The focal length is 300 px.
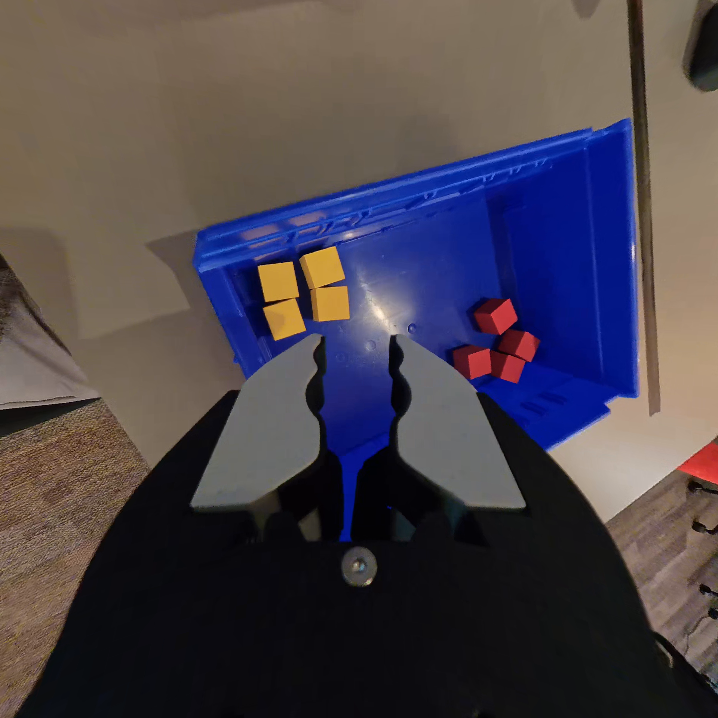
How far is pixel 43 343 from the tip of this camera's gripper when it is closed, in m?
0.361

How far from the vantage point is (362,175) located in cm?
25.0

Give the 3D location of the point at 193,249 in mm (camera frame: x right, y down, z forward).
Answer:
(-121, -80, 220)

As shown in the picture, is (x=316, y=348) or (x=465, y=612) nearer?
(x=465, y=612)

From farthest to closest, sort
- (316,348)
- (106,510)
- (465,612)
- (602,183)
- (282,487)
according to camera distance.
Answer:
(106,510) → (602,183) → (316,348) → (282,487) → (465,612)

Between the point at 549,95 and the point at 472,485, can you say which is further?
the point at 549,95

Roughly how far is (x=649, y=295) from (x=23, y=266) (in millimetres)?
630

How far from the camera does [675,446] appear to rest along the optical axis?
0.488m

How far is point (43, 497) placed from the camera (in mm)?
825

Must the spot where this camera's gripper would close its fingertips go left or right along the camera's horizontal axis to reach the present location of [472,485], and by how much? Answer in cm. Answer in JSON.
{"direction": "right", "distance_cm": 2.6}

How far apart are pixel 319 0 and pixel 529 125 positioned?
0.209 meters

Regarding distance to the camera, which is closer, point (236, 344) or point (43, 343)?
point (236, 344)

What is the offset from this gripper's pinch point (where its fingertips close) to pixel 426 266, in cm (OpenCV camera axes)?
(6.3, -7.9, 13.8)

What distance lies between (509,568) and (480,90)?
1.180 ft

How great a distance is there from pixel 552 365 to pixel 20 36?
0.467 metres

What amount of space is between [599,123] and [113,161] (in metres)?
0.447

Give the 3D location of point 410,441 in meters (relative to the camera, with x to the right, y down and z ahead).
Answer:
(0.013, 0.021, 0.078)

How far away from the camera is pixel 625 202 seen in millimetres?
215

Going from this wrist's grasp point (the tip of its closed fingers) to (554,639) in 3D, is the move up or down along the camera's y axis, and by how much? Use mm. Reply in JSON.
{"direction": "down", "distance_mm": 48}

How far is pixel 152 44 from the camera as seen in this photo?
0.192m

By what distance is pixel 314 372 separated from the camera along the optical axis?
10.2 centimetres

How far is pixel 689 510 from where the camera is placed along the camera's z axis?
2025 millimetres

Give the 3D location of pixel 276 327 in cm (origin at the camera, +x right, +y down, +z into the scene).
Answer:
(-6.1, -2.3, 22.4)

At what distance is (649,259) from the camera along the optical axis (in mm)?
384

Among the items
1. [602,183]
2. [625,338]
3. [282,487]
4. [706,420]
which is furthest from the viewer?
[706,420]

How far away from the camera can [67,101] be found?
184mm

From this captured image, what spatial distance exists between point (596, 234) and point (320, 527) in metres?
0.312
